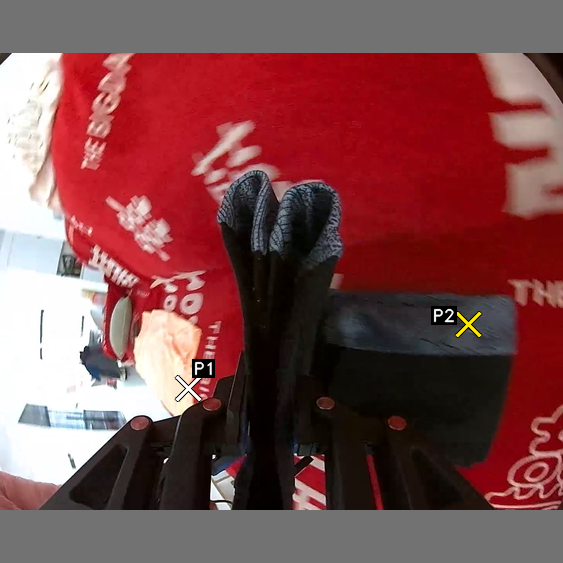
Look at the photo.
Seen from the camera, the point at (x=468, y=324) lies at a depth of 0.20m.
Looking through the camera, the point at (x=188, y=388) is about 0.57m away.
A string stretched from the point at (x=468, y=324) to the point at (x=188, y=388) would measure 0.65m.
